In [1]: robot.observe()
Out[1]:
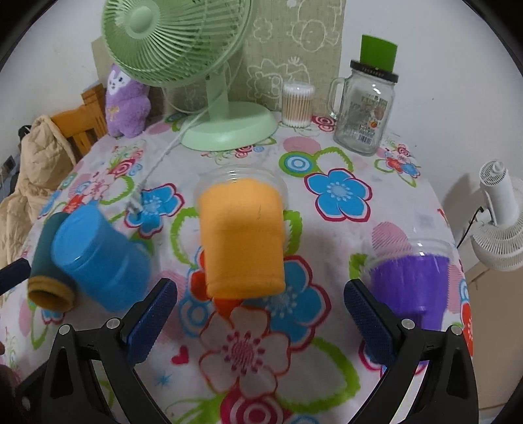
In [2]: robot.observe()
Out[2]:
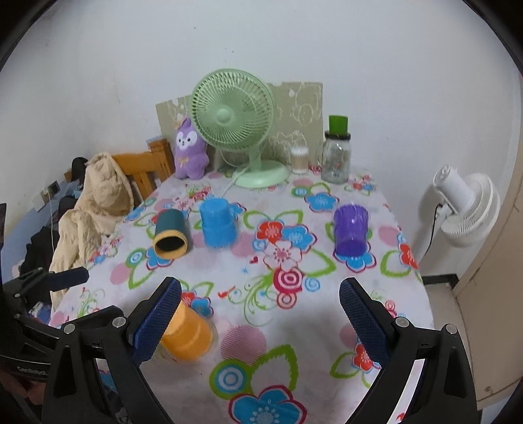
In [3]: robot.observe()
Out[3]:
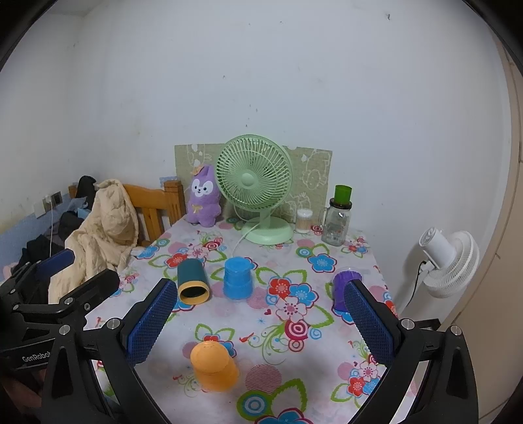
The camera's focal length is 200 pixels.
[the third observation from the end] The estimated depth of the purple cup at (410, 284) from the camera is 94 mm.
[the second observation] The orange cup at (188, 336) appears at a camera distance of 184 mm.
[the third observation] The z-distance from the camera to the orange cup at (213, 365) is 207 mm.
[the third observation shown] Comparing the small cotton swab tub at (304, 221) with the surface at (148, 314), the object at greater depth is the small cotton swab tub at (304, 221).
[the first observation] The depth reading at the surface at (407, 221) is 193 mm.
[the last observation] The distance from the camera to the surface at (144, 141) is 727 mm.
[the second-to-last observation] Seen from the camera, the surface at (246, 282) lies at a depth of 306 mm.
